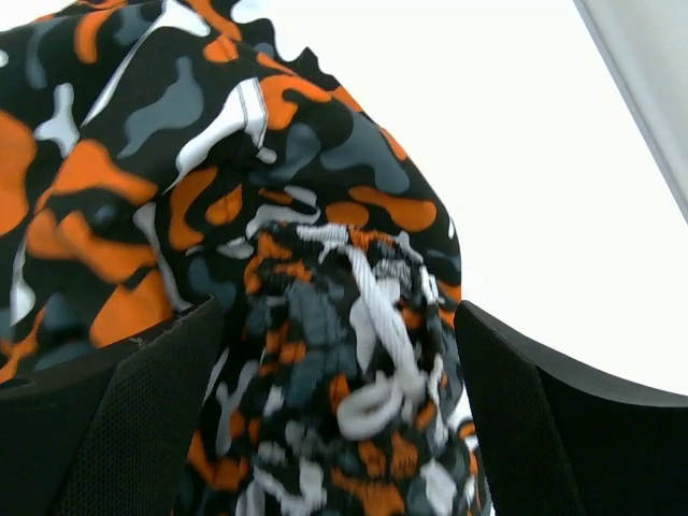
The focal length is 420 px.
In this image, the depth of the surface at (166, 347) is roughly 4.2 in.
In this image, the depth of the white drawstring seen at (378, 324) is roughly 6.5 in.
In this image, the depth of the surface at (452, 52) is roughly 10.9 in.
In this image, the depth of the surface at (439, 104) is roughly 10.8 in.
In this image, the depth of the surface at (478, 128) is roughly 11.3 in.
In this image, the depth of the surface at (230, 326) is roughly 7.0 in.
